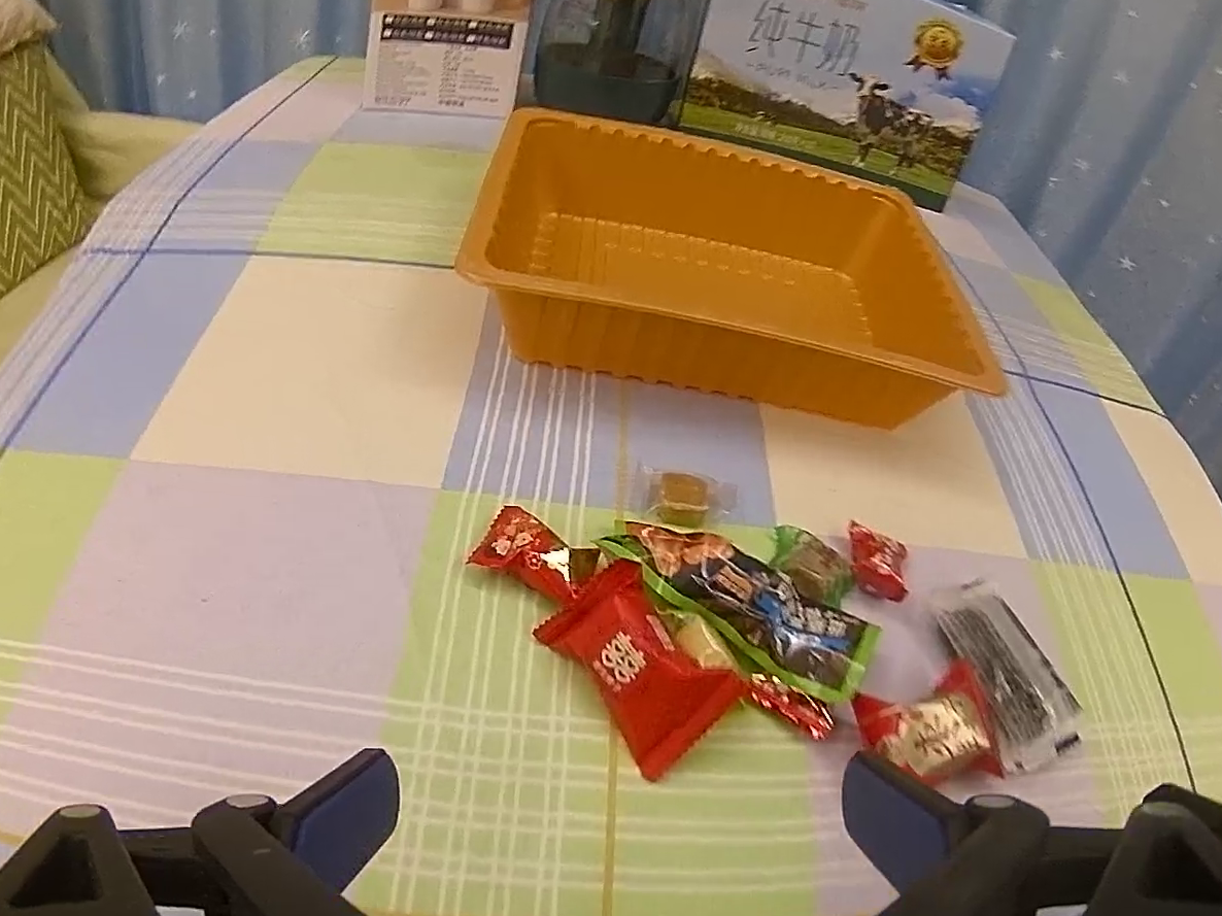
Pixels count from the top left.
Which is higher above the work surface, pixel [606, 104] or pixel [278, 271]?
Pixel [606, 104].
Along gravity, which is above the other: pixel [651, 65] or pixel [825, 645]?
Pixel [651, 65].
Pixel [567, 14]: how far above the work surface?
4.1 inches.
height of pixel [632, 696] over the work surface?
0.8 inches.
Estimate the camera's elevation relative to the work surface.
9.6 inches.
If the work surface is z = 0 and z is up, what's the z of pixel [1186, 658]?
0.0 inches.
